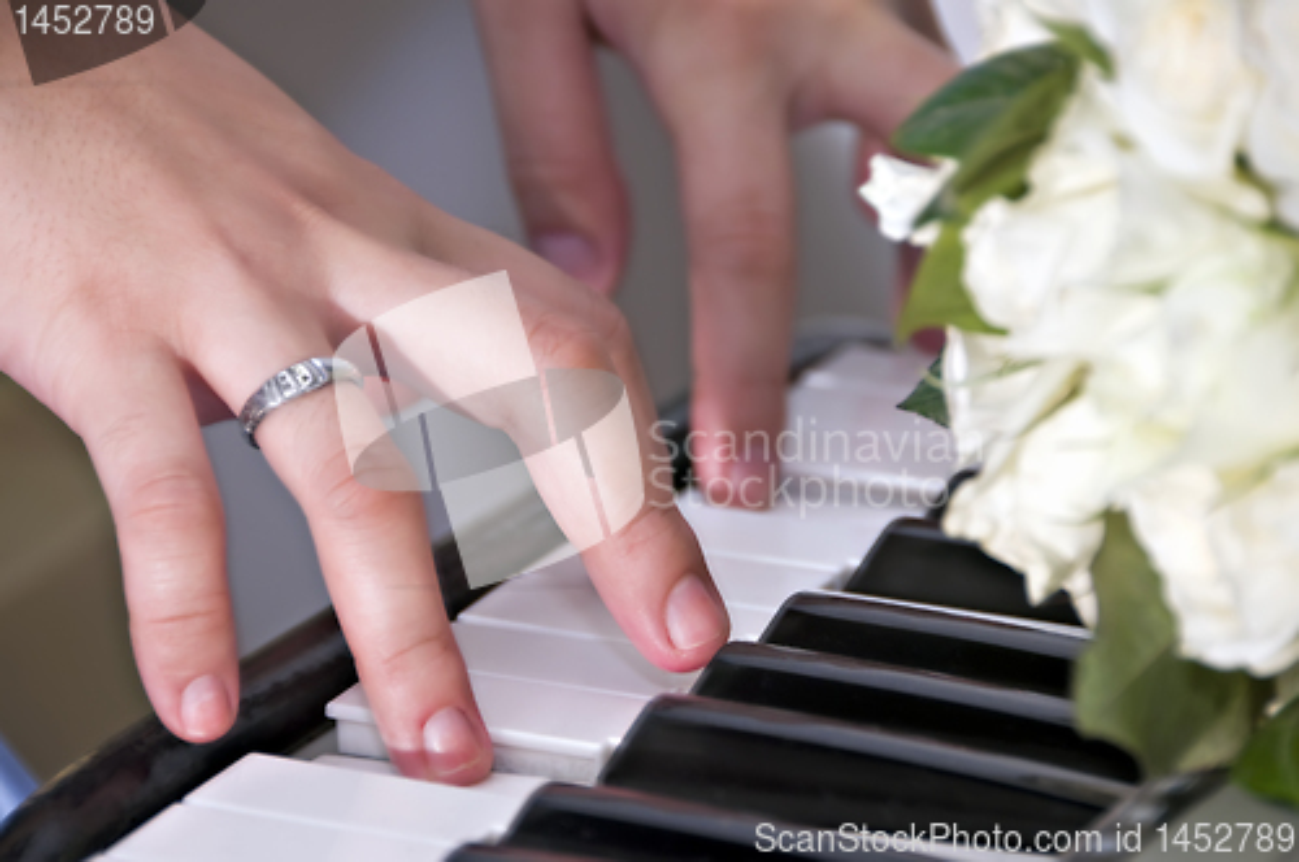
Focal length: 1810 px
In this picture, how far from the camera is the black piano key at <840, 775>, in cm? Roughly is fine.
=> 27cm
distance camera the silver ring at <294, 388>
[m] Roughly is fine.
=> 0.32m
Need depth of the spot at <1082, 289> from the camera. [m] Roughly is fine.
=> 0.22m
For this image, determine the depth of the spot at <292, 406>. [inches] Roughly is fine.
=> 13in
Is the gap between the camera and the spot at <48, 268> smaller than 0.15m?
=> No
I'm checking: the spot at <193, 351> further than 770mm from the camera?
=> No
